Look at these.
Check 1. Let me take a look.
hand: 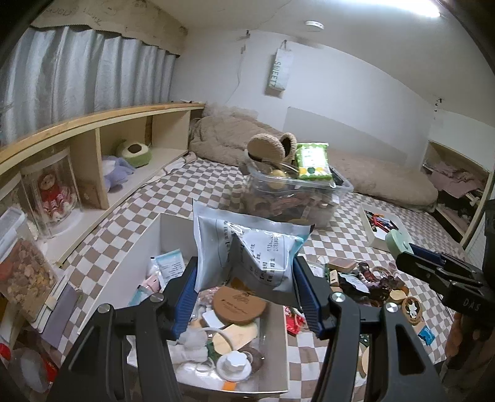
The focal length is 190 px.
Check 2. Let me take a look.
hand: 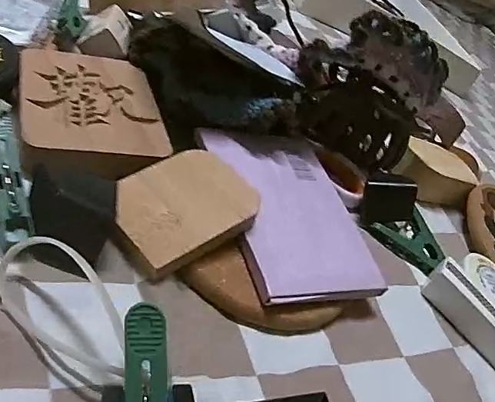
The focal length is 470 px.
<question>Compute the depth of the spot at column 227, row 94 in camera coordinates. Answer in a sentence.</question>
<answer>The distance between the camera and the spot at column 227, row 94 comes out to 20.9 centimeters.</answer>
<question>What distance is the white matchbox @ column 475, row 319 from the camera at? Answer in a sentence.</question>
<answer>The white matchbox @ column 475, row 319 has a depth from the camera of 21.2 centimeters.</answer>
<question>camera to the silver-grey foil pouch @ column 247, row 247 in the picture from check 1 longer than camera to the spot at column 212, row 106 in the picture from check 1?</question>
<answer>no</answer>
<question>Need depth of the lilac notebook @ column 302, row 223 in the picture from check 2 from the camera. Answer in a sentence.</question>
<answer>The camera sees the lilac notebook @ column 302, row 223 in the picture from check 2 at a depth of 19.2 centimeters.</answer>
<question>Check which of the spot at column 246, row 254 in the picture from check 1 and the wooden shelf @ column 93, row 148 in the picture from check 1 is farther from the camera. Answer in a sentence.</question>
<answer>Of the pair the spot at column 246, row 254 in the picture from check 1 and the wooden shelf @ column 93, row 148 in the picture from check 1, the one farther out is the wooden shelf @ column 93, row 148 in the picture from check 1.</answer>
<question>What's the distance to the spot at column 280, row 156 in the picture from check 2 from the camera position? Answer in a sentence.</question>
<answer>From the lens, the spot at column 280, row 156 in the picture from check 2 is about 21.8 centimeters away.</answer>
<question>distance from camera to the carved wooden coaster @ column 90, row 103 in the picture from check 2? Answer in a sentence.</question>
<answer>In camera coordinates, the carved wooden coaster @ column 90, row 103 in the picture from check 2 has a depth of 18.9 centimeters.</answer>
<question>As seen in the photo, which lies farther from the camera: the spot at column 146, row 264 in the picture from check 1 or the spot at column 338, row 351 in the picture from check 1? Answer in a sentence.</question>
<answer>Seen from the camera, of the spot at column 146, row 264 in the picture from check 1 and the spot at column 338, row 351 in the picture from check 1 the further one is the spot at column 146, row 264 in the picture from check 1.</answer>
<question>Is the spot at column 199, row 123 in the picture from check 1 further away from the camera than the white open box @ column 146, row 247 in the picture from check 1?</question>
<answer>yes</answer>
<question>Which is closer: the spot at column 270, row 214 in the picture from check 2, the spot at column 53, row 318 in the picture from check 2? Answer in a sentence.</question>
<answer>Of the spot at column 270, row 214 in the picture from check 2 and the spot at column 53, row 318 in the picture from check 2, the one in front from the camera's view is the spot at column 53, row 318 in the picture from check 2.</answer>
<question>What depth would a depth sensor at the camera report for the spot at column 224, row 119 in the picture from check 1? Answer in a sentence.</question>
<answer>The spot at column 224, row 119 in the picture from check 1 has a depth from the camera of 100.4 centimeters.</answer>
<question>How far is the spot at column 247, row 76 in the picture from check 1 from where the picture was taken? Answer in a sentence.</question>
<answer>Measured from the camera, the spot at column 247, row 76 in the picture from check 1 is 104.5 centimeters away.</answer>
